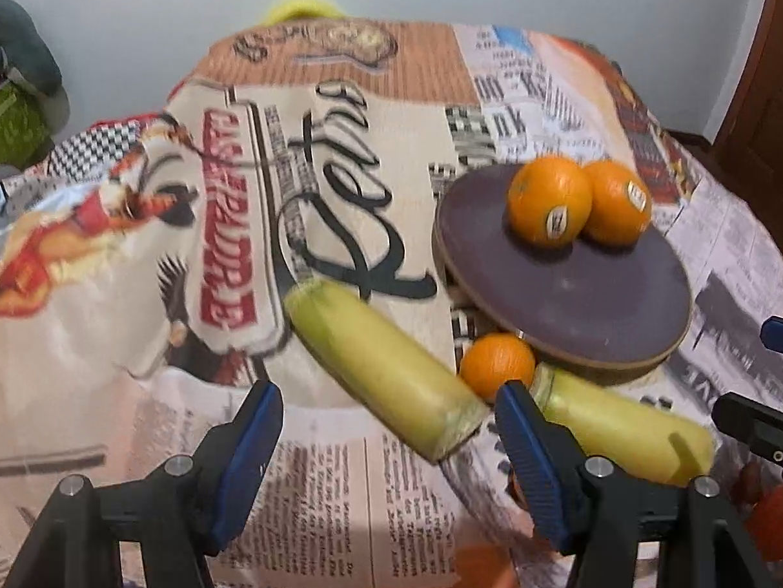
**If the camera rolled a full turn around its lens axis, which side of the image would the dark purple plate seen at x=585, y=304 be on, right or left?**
Right

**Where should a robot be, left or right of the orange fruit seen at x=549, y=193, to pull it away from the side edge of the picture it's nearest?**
Left

